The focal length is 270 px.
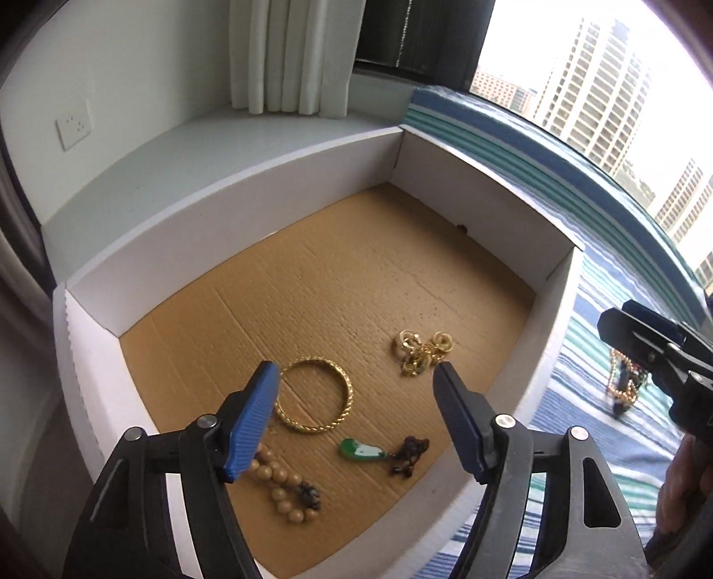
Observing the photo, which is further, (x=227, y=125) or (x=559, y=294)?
(x=227, y=125)

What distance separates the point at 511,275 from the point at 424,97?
493 mm

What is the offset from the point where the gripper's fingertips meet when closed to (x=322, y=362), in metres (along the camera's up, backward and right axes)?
(-0.024, -0.104, -0.028)

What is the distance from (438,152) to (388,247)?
0.158m

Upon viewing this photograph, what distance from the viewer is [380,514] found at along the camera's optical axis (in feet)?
0.552

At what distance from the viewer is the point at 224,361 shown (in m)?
0.224

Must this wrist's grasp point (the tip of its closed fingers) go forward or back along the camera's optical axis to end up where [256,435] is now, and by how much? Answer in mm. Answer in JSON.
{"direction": "back", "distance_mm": 49}

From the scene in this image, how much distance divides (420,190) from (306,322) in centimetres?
26.9

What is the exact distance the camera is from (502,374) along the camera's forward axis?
23.6 cm

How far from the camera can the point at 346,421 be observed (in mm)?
211

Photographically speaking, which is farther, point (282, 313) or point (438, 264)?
point (438, 264)

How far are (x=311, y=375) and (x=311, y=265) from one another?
124 mm

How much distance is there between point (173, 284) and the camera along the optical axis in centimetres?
24.4

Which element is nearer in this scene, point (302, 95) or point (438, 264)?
point (438, 264)

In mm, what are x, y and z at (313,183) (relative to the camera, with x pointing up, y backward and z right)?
(134, -308, -48)

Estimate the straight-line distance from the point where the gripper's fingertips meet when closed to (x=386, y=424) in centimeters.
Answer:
11.4

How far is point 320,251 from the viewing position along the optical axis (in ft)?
1.020

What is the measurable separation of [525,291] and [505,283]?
3.4 centimetres

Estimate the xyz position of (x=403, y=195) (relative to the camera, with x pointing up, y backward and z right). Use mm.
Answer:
(155, -401, 75)

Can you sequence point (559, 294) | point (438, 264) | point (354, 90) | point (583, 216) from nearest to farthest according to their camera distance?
point (559, 294), point (438, 264), point (583, 216), point (354, 90)

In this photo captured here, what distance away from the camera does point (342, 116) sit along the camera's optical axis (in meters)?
0.587

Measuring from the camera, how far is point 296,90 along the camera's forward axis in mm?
534

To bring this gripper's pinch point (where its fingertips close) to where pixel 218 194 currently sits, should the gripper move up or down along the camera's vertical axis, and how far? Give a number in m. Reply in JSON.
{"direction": "up", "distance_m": 0.128}

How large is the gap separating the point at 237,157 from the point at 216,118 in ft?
0.946

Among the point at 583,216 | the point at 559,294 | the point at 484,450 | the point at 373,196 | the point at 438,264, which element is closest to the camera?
the point at 484,450

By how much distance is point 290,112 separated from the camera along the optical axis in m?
0.591

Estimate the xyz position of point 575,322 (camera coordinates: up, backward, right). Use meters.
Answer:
(-0.041, -0.312, 0.330)
